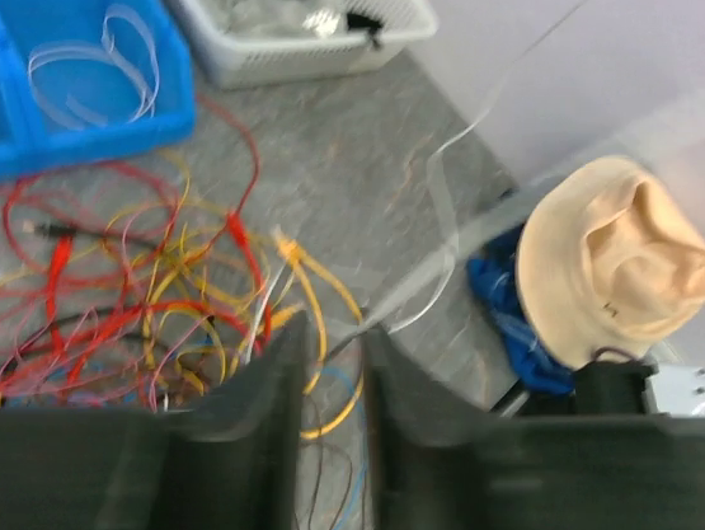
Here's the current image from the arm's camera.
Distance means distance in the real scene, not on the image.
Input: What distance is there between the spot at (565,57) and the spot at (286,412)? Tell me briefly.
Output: roughly 0.738 metres
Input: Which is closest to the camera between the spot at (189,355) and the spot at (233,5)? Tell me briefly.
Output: The spot at (189,355), it seems.
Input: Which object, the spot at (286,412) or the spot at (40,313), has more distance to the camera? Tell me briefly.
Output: It would be the spot at (40,313).
